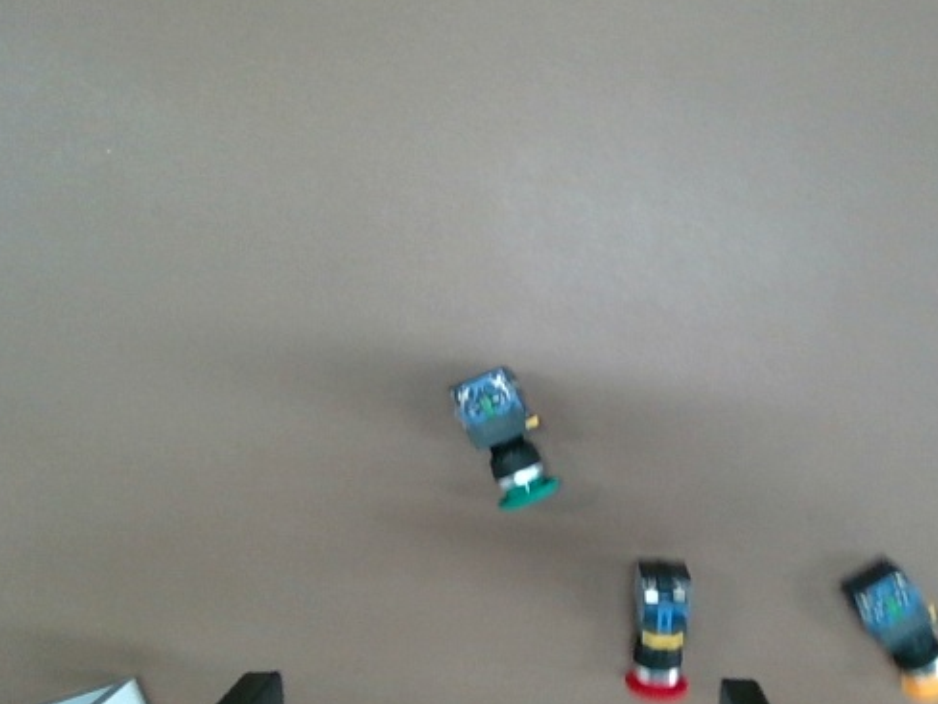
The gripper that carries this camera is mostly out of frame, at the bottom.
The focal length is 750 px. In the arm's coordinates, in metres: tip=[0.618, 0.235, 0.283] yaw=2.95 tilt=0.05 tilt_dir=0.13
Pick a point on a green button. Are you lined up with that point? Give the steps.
Green button: at (499, 436)
Spot straight below the gripper: (556, 463)
Gap right in the image ≈ -0.030 m
Gap up in the image ≈ 0.021 m
Image right, in the arm's axes = (cos(yaw), sin(yaw)) = (cos(2.95), sin(2.95)) = (-0.982, 0.190)
Image up, in the arm's axes = (-sin(yaw), cos(yaw)) = (-0.190, -0.982)
Move = gap right · image right + gap up · image up = -0.030 · (-0.982, 0.190) + 0.021 · (-0.190, -0.982) = (0.025, -0.026) m
New position = tip + move = (0.618, 0.235) + (0.025, -0.026) = (0.643, 0.209) m
Distance to move = √(0.025² + (-0.026)²) = 0.036 m
Lined up (within 0.02 m)? 0.036 ≥ 0.02, so no
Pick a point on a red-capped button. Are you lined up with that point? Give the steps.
Red-capped button: at (662, 632)
Spot straight below the gripper: (556, 463)
Gap right in the image ≈ 0.061 m
Gap up in the image ≈ -0.094 m
Image right, in the arm's axes = (cos(yaw), sin(yaw)) = (cos(2.95), sin(2.95)) = (-0.982, 0.190)
Image up, in the arm's axes = (-sin(yaw), cos(yaw)) = (-0.190, -0.982)
Move = gap right · image right + gap up · image up = 0.061 · (-0.982, 0.190) + (-0.094) · (-0.190, -0.982) = (-0.042, 0.104) m
New position = tip + move = (0.618, 0.235) + (-0.042, 0.104) = (0.576, 0.339) m
Distance to move = √((-0.042)² + 0.104²) = 0.112 m
Lined up (within 0.02 m)? 0.112 ≥ 0.02, so no
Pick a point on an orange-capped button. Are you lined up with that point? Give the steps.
Orange-capped button: at (908, 628)
Spot straight below the gripper: (556, 463)
Gap right in the image ≈ 0.205 m
Gap up in the image ≈ -0.097 m
Image right, in the arm's axes = (cos(yaw), sin(yaw)) = (cos(2.95), sin(2.95)) = (-0.982, 0.190)
Image up, in the arm's axes = (-sin(yaw), cos(yaw)) = (-0.190, -0.982)
Move = gap right · image right + gap up · image up = 0.205 · (-0.982, 0.190) + (-0.097) · (-0.190, -0.982) = (-0.183, 0.134) m
New position = tip + move = (0.618, 0.235) + (-0.183, 0.134) = (0.435, 0.369) m
Distance to move = √((-0.183)² + 0.134²) = 0.227 m
Lined up (within 0.02 m)? 0.227 ≥ 0.02, so no
